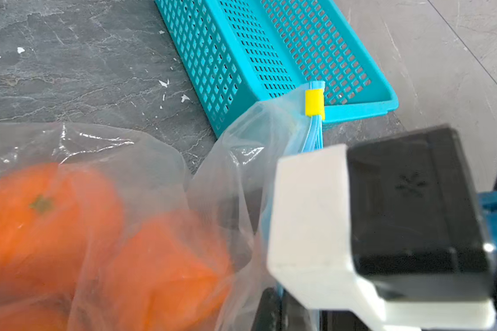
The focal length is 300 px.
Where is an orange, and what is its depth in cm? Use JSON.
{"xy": [52, 209], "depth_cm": 16.3}
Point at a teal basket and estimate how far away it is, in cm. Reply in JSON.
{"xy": [263, 35], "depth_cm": 48.0}
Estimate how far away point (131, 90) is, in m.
0.276
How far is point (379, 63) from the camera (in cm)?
72.4
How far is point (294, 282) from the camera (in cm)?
6.2
